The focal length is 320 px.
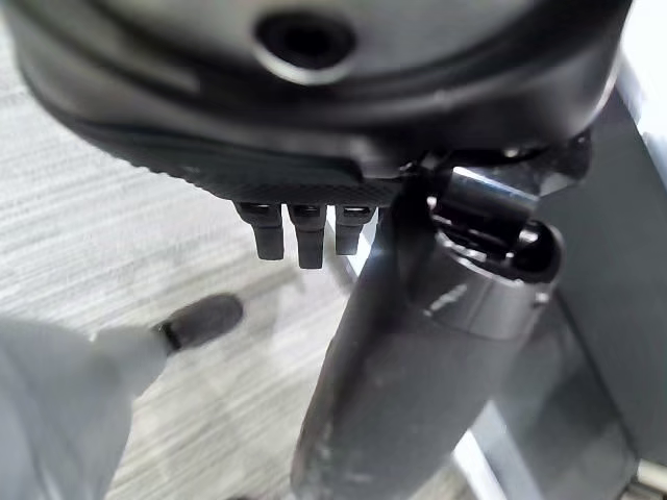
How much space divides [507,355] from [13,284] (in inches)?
27.80

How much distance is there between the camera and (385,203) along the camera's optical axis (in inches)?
3.42

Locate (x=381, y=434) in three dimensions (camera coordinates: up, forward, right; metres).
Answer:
(-0.043, 0.079, 0.009)

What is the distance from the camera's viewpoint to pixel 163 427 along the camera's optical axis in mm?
526

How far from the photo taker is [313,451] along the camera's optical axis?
9.4 centimetres

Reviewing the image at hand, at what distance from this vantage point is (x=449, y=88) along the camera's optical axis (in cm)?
4.8

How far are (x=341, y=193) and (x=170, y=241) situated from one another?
1.844ft

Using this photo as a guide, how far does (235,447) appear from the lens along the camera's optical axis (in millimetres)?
554

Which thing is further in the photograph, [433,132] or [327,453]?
[327,453]

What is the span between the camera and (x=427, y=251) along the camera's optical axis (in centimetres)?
6.1

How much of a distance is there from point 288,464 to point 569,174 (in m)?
0.659

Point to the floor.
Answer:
(95, 230)

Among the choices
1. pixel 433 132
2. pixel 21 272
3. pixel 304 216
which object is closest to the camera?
pixel 433 132

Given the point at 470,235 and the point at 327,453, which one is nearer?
the point at 470,235

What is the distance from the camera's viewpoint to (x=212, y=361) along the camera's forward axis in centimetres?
55.4

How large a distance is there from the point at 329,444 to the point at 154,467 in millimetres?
606

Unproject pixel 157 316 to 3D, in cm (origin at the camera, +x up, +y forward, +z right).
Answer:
(-9.1, 53.8, -32.3)

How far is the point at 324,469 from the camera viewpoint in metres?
0.091
